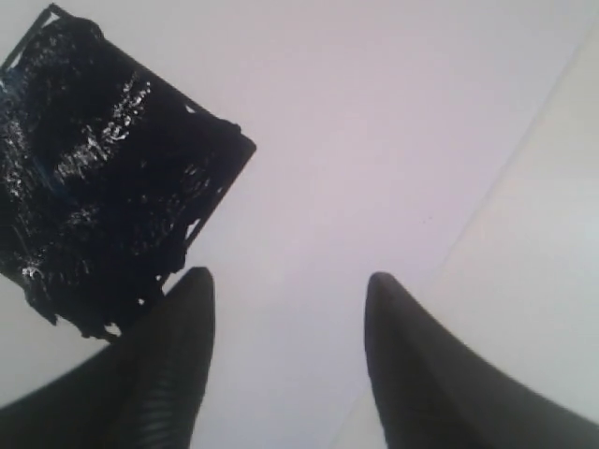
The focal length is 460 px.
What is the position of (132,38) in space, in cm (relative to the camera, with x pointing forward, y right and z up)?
(17.3, -6.2, 6.2)

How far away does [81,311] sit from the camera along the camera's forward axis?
0.528ft

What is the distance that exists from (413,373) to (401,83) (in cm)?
12.4

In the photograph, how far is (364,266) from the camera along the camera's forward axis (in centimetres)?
17.2

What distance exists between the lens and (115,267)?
163 mm

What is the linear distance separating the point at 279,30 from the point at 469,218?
103mm

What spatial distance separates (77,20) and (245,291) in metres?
0.118

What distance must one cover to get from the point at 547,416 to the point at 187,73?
15.6 cm

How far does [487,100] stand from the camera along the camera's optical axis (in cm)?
18.4

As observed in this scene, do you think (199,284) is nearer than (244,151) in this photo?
Yes

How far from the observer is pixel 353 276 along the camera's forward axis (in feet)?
0.563

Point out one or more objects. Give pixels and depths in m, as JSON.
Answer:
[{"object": "sheet", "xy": [374, 141], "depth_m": 0.178}]

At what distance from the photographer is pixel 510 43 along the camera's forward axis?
0.614 ft

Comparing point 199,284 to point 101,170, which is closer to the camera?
point 199,284

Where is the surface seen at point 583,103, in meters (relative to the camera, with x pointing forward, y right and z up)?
(0.187, 0.115, 0.041)

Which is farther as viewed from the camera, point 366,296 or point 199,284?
point 366,296

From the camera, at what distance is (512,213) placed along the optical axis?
18.0 cm

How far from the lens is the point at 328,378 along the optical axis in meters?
0.167
